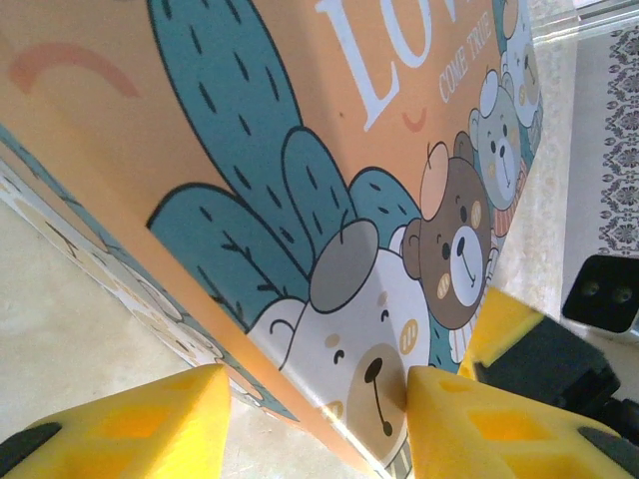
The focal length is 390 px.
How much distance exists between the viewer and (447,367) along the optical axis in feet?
0.36

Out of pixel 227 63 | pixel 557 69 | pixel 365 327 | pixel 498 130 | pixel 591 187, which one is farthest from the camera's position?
pixel 591 187

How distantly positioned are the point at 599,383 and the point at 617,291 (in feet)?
0.18

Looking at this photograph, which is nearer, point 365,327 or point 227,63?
point 227,63

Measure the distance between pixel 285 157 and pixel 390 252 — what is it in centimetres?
3.7

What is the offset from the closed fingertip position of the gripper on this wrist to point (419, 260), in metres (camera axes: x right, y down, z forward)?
(0.025, -0.030, 0.003)

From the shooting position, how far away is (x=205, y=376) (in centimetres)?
8.3

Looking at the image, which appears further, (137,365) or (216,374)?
(137,365)

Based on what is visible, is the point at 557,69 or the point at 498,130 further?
the point at 557,69

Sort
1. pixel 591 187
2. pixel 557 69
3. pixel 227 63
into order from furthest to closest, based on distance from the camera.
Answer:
1. pixel 591 187
2. pixel 557 69
3. pixel 227 63

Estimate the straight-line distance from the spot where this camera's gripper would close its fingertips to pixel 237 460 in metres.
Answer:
0.08

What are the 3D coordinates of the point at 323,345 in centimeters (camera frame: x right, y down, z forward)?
(0.2, 1.9, 7.1)

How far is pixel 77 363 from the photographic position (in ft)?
0.35

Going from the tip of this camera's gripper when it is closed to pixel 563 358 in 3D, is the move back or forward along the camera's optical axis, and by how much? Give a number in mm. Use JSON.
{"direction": "forward", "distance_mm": 64}

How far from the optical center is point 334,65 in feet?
0.23

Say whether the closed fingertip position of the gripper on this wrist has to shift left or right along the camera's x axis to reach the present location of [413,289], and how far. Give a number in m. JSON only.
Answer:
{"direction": "right", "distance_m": 0.023}

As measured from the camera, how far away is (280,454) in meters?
0.17

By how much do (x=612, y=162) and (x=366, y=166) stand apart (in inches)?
28.78

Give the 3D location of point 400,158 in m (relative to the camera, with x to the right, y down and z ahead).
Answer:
(0.020, -0.019, 0.088)

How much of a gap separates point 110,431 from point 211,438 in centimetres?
2.0

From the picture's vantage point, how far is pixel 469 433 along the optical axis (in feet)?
0.20

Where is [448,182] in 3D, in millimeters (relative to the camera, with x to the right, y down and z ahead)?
(37, -17, 108)

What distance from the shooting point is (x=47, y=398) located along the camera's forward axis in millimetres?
101

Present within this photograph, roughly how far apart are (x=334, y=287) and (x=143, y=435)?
4.5 centimetres

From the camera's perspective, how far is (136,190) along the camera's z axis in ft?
0.15

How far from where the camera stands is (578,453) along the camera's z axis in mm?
57
